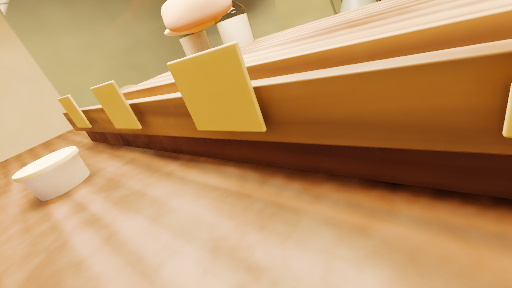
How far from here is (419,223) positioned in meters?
0.17

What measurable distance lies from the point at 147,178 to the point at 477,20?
42.2 centimetres

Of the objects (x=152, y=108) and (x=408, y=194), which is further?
(x=152, y=108)

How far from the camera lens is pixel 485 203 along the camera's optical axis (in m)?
0.17

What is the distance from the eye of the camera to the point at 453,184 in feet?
0.58

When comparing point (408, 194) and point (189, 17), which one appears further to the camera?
point (189, 17)

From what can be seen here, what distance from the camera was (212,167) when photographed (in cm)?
33.8

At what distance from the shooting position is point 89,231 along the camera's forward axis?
29.3cm

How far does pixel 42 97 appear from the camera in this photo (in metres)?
1.63

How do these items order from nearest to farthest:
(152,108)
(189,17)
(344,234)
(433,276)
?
(433,276) → (344,234) → (152,108) → (189,17)

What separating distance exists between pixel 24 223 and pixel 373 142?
0.51m

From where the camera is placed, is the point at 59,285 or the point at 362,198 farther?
the point at 59,285

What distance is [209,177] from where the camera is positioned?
1.036ft

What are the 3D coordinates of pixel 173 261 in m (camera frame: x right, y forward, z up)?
(-0.073, 0.208, -0.105)

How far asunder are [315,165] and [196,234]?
0.456 ft

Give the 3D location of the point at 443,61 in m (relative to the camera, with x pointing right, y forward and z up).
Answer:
(0.101, 0.126, 0.044)

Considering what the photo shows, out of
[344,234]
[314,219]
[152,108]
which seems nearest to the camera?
[344,234]

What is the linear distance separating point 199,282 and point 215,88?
0.16 meters

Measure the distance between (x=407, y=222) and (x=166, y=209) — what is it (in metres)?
0.25

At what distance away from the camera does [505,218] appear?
0.498ft

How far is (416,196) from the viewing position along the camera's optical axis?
0.19 metres

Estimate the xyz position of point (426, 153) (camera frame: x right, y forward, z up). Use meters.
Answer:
(0.128, 0.176, -0.007)

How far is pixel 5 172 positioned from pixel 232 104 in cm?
94.3
